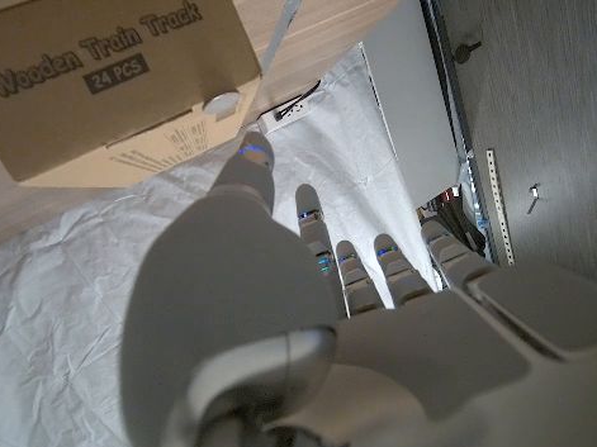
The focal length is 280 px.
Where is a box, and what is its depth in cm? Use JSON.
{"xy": [105, 88], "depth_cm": 14.8}
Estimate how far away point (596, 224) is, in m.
1.31
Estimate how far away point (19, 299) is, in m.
0.72
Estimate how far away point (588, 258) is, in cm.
140.9
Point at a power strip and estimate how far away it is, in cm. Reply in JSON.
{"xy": [271, 124], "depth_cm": 77.3}
